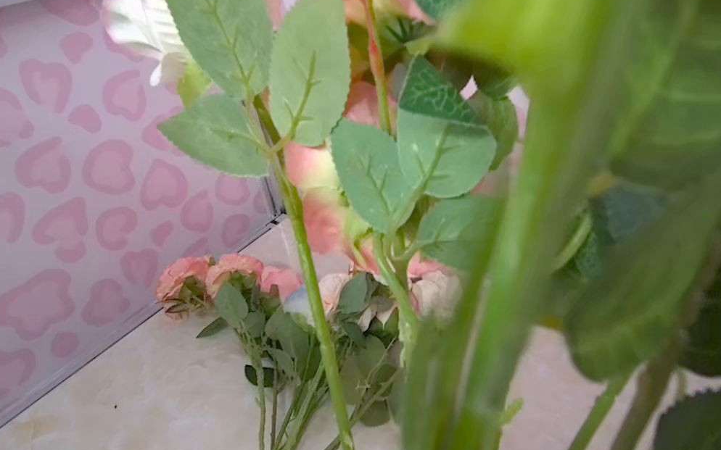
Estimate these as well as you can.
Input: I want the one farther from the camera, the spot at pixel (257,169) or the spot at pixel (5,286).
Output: spot at pixel (5,286)
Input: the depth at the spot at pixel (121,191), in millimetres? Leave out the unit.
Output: 729
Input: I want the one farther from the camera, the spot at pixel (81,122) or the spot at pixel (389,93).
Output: spot at pixel (81,122)
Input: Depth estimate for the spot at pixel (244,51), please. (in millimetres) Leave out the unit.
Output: 179
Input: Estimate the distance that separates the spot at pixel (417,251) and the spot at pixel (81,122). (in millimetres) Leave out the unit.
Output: 640
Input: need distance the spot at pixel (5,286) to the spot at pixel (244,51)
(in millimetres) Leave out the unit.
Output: 628
